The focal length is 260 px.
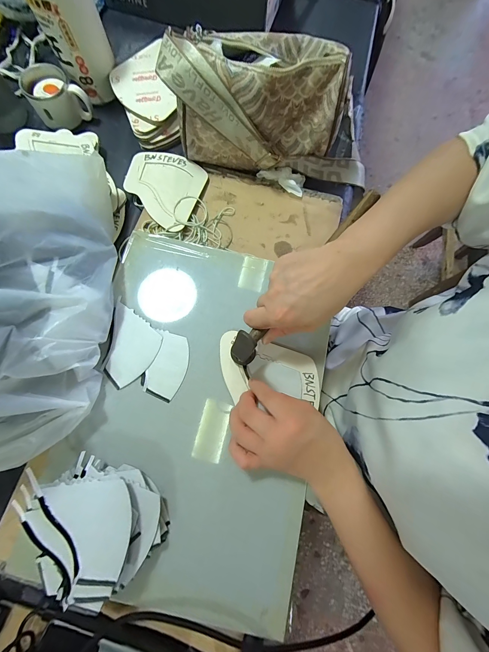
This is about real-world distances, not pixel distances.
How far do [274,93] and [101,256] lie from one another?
0.929 ft

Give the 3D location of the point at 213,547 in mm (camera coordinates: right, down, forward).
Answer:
(-33, 235, 273)

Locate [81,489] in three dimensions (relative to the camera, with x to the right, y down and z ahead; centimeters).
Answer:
(-15.4, 15.4, 24.3)

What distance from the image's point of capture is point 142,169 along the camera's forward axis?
1.330ft

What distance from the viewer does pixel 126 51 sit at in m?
0.470

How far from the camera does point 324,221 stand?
39.5 centimetres

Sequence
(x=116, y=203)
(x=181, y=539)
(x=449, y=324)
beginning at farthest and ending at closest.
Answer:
(x=116, y=203) → (x=181, y=539) → (x=449, y=324)

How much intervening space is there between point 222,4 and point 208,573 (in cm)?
81.1

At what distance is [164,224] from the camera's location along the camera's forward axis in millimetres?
372

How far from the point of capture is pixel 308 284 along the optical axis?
24.8cm

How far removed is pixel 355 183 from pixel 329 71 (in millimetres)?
169

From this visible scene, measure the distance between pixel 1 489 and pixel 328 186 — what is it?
0.628 m

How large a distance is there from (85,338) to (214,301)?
150mm

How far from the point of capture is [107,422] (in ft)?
0.968

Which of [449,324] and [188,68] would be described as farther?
[188,68]

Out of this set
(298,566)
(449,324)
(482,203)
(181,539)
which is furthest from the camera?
(298,566)

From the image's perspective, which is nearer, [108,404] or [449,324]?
[449,324]

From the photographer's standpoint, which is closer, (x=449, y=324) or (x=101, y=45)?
(x=449, y=324)

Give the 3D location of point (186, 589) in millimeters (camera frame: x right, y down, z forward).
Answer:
(-58, 263, 255)

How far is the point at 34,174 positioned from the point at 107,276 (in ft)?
0.394

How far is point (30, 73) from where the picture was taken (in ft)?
1.295

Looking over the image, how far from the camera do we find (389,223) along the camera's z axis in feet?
0.798

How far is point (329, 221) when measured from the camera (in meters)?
0.394
